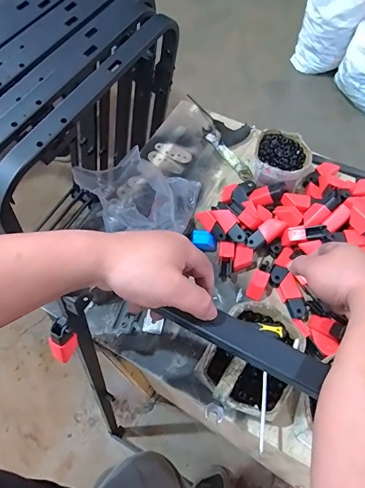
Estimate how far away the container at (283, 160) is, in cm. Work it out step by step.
Edges: (290, 132), (290, 191)
Physical span across the view ~ 13.0 cm
Span in pixels = 191 - 132 = 59 px
Focal length ~ 370 px
Depth = focal length * physical span / span in pixels = 370 * 13.0 / 59 = 81.5 cm
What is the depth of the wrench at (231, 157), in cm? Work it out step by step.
Edges: (204, 128), (249, 180)
Physical span across the view ~ 16.4 cm
Span in pixels = sqrt((249 - 204)**2 + (180 - 128)**2) = 69 px
Depth = focal length * physical span / span in pixels = 370 * 16.4 / 69 = 87.9 cm
